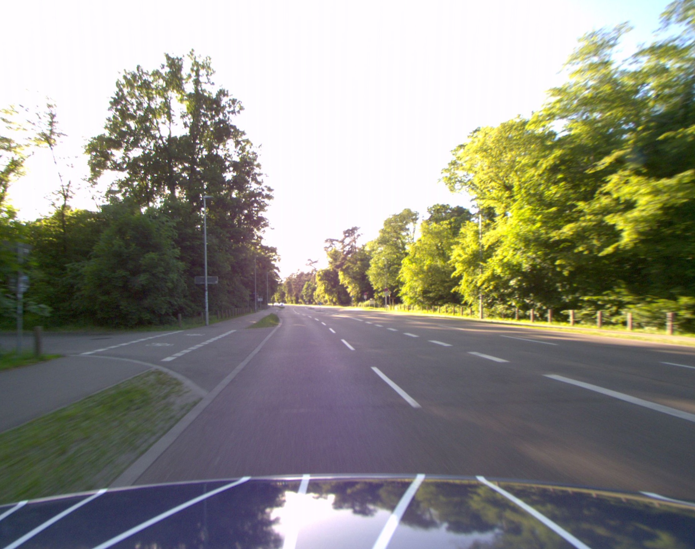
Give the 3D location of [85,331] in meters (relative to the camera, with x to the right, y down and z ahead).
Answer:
(-14.08, 3.00, 16.24)

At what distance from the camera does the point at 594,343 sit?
36.9 ft

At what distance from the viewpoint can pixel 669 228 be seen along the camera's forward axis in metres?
17.0

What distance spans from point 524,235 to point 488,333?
9.08 meters

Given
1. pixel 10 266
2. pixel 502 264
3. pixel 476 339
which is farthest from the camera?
pixel 502 264

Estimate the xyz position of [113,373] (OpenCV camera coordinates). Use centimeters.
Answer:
(-548, 231, 709)

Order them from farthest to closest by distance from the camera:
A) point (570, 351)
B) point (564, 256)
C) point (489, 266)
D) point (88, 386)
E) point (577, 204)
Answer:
point (489, 266) → point (577, 204) → point (564, 256) → point (570, 351) → point (88, 386)

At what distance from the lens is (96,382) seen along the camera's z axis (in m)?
6.29

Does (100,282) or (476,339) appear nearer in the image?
(476,339)

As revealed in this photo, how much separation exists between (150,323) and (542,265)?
25.0m

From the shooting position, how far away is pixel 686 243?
1641cm

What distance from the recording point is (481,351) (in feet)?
32.5

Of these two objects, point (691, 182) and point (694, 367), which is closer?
point (694, 367)

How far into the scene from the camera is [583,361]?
27.3 feet

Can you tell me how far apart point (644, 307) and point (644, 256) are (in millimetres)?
4641

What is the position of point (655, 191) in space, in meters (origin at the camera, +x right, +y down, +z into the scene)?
(12.26, -3.23, 15.81)

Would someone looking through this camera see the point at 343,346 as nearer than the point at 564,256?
Yes

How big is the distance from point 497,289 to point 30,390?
27.9 m

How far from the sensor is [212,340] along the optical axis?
1357cm

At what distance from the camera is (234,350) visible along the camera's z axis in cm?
1114

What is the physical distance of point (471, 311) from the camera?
104 ft

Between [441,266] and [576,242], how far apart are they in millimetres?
19473

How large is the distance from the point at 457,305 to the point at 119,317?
30515mm
